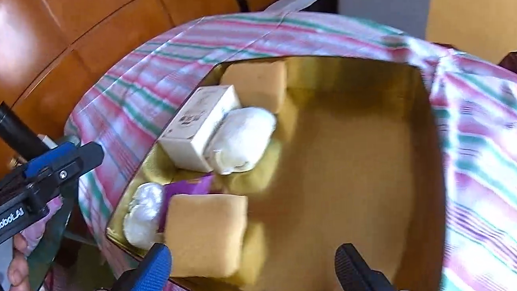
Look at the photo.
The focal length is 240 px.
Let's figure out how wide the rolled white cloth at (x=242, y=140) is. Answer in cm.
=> 5.3
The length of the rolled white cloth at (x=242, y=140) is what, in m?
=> 0.082
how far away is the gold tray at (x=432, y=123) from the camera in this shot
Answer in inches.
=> 6.9
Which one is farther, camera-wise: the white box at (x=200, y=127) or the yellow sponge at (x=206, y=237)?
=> white box
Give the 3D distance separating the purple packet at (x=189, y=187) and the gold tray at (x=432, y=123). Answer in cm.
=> 23.6
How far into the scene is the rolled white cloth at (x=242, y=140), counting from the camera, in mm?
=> 228
